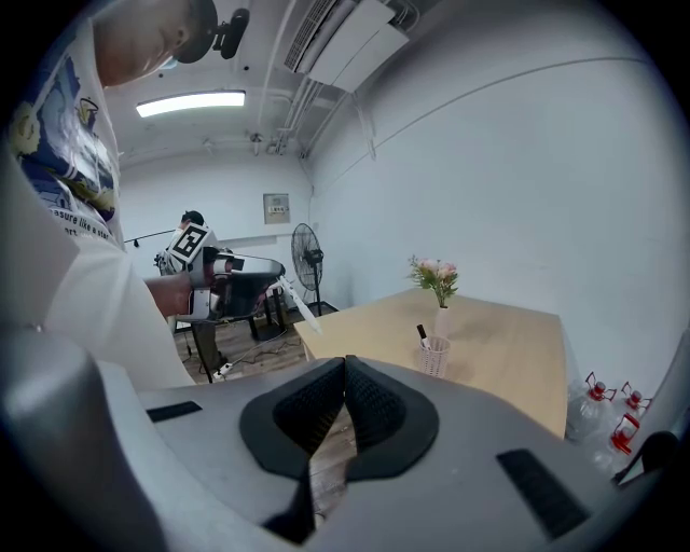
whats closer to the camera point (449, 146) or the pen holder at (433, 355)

the pen holder at (433, 355)

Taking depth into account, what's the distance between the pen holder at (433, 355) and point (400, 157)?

approx. 1.50 m

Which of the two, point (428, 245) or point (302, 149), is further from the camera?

point (302, 149)

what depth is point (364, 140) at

approx. 1.51 m

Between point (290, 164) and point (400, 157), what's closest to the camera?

point (400, 157)

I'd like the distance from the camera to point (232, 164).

approx. 2.13 m

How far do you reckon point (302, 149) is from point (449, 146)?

approx. 2.71 m

